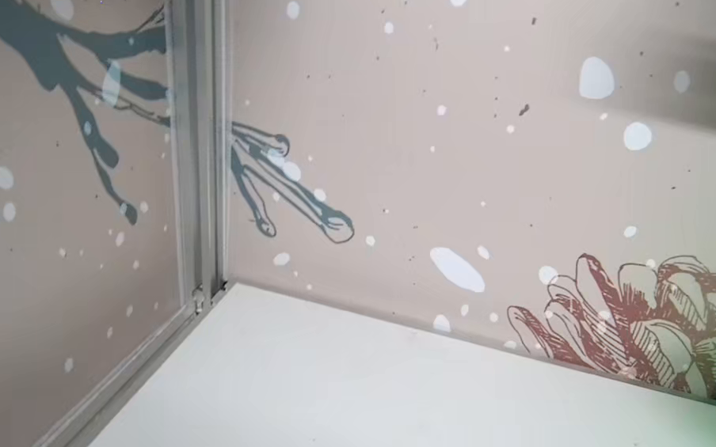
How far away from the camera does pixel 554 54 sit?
1.557ft

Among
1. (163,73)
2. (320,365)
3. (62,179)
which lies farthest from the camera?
(163,73)

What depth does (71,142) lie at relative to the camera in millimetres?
408

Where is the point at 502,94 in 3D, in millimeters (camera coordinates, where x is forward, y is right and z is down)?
(494, 131, -106)

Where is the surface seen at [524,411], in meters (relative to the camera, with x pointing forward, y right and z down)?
(0.431, 0.142, 0.149)

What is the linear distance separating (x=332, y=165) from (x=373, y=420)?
0.815 ft

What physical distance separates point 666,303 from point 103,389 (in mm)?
535

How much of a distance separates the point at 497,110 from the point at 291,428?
1.042ft

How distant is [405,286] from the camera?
22.24 inches

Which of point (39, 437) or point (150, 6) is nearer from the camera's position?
point (39, 437)

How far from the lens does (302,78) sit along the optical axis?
20.85 inches

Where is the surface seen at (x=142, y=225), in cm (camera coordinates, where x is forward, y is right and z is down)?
(50.4, -19.6, 0.5)

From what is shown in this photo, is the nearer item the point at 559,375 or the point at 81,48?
the point at 81,48

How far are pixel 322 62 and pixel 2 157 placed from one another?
0.272 m

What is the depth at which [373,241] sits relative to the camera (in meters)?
0.561

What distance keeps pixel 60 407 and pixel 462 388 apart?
0.333 meters

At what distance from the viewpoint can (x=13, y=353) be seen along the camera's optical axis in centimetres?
37.6

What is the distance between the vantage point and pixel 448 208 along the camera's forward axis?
0.535 meters

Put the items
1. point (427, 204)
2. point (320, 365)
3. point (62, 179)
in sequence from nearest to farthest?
point (62, 179) < point (320, 365) < point (427, 204)

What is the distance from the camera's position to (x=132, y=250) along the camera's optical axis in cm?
49.3

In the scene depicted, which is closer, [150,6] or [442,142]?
[150,6]

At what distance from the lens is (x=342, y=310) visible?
588mm

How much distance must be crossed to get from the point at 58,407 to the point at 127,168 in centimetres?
19.1
